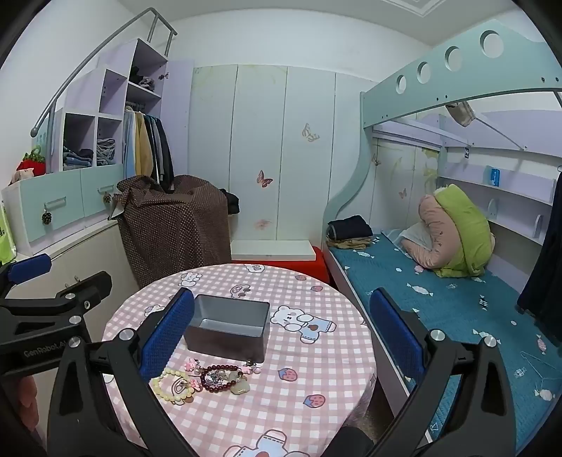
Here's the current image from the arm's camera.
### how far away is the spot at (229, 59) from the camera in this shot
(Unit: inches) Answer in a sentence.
The spot at (229, 59) is at a depth of 52.0 inches.

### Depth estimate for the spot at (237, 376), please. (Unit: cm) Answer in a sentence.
The camera sees the spot at (237, 376) at a depth of 27.3 centimetres.

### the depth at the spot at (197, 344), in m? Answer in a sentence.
Relative to the camera, the spot at (197, 344) sits at a depth of 0.314 metres.

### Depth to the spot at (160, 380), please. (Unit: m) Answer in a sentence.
Relative to the camera, the spot at (160, 380) sits at a depth of 0.243 metres.

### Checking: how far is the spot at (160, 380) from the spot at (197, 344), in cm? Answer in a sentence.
The real-world distance between the spot at (160, 380) and the spot at (197, 344) is approximately 9.8 centimetres.

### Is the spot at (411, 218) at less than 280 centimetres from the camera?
yes

